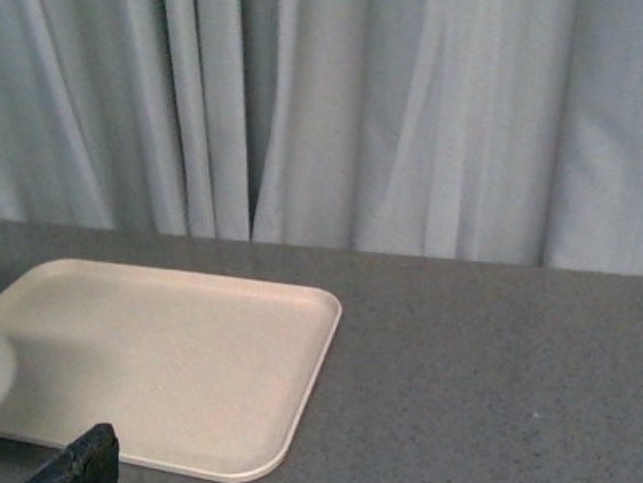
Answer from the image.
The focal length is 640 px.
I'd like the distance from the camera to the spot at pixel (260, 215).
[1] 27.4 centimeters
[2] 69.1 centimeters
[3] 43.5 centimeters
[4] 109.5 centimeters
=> 2
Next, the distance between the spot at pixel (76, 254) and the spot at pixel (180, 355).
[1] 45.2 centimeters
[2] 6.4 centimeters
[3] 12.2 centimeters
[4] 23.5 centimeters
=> 4
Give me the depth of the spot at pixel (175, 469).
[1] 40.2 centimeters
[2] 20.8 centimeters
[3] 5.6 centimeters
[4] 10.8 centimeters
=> 1
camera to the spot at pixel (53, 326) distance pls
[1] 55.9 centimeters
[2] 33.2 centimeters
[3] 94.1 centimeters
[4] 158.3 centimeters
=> 1
